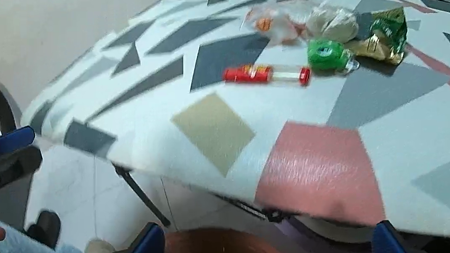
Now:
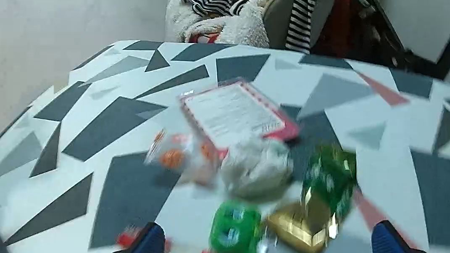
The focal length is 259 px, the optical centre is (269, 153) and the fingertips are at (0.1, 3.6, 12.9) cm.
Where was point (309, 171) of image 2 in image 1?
[371, 25]
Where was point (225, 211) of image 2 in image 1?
[316, 42]
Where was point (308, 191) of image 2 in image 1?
[374, 32]
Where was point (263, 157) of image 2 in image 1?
[339, 12]
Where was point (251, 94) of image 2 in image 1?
[310, 2]
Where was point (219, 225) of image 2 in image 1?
[314, 47]
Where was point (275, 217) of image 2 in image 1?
[354, 48]
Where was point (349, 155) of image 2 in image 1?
[399, 15]
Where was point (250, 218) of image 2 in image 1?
[336, 45]
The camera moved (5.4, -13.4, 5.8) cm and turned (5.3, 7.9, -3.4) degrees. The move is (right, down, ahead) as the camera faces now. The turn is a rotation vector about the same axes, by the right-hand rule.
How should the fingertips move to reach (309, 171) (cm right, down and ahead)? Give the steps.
Match in image 1: (371, 25)
Lens distortion: too large to triangulate
Estimated depth ≈ 23.2 cm
Right of the camera = (x − centre x) × depth ÷ focal length = (309 − 269) × 23.2 ÷ 259 = 3.6 cm
Down from the camera = (y − centre y) × depth ÷ focal length = (171 − 153) × 23.2 ÷ 259 = 1.6 cm
Offset = (right, down, depth) − fingertips = (3.6, 1.6, 23.2) − (0.1, 3.6, 12.9) = (3.5, -2.0, 10.3) cm
Would closing now pinch that exact spot? no
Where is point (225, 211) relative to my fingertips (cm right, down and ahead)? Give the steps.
Match in image 1: (316, 42)
Lens distortion: too large to triangulate
Estimated depth ≈ 20.1 cm
Right of the camera ≈ -3.5 cm
Down from the camera ≈ 4.7 cm
Offset = (right, down, depth) − fingertips = (-3.5, 4.7, 20.1) − (0.1, 3.6, 12.9) = (-3.6, 1.1, 7.2) cm
Would closing now pinch that exact spot? no
